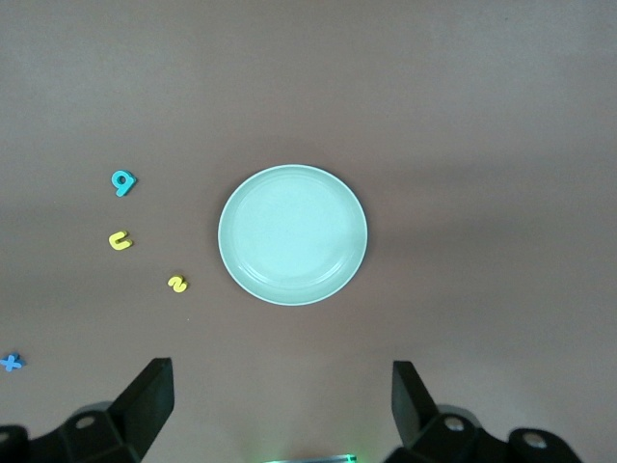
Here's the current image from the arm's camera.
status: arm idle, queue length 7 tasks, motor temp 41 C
Tell me how far into the scene the spot at pixel 237,443 sits, measured from the camera. Round it. Tell me briefly.
Answer:
Close to 64 cm.
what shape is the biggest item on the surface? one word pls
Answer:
Round
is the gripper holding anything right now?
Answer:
No, nothing between the fingers
Estimate depth: the spot at pixel 492,425. Round it. Tell me briefly.
Answer:
Roughly 66 cm.
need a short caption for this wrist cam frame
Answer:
Plate and small colourful pieces on a plain surface
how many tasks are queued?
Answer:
There are 7 tasks in the queue.
What's the z-distance of the green plate at 293,234 from the camera? Round it. Tell me briefly.
Answer:
52 cm or so.
Quick one: depth of the spot at pixel 229,283? Round it. Tell me briefly.
Answer:
Roughly 54 cm.
